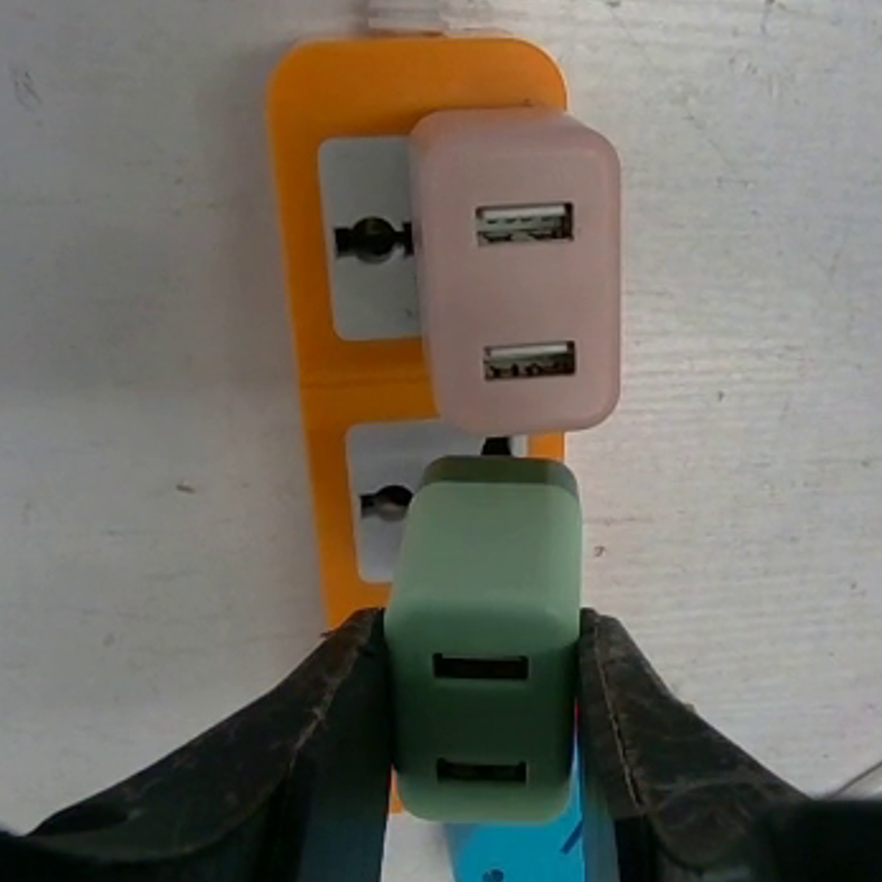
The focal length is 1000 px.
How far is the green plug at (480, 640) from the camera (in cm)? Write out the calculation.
Actual size ≈ 2.5 cm
Opposite edges: (387, 640), (575, 640)
Size in pixels = 575 - 387 = 188 px
Distance = focal length × actual size / size in pixels = 1000 × 2.5 / 188 = 13.3 cm
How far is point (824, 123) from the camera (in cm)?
20.2
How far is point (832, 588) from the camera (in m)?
0.255
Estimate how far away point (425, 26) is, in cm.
17.6
